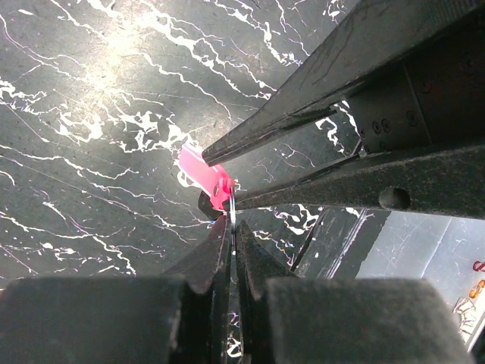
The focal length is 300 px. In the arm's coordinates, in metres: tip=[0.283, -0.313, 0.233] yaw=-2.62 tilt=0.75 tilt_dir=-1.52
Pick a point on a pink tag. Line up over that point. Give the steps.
Pink tag: at (214, 181)
Spot straight below the gripper: (164, 163)
Error right in the image ~ -0.001 m
Error up in the image ~ 0.016 m, ignoring height (the point only appears below the landing spot because of the viewpoint)
Image right, in the arm's axes = (cos(yaw), sin(yaw)) = (cos(-2.62), sin(-2.62)) = (-0.867, -0.498)
Image up, in the arm's axes = (-sin(yaw), cos(yaw)) = (0.498, -0.867)
Move = error right * image right + error up * image up = -0.001 * (-0.867, -0.498) + 0.016 * (0.498, -0.867) = (0.009, -0.013) m
New position = tip + move = (0.283, -0.313) + (0.009, -0.013) = (0.292, -0.326) m
Length of the move = sqrt(0.009**2 + (-0.013)**2) = 0.016 m
Lined up already (within 0.02 m)? 0.016 < 0.02, so yes
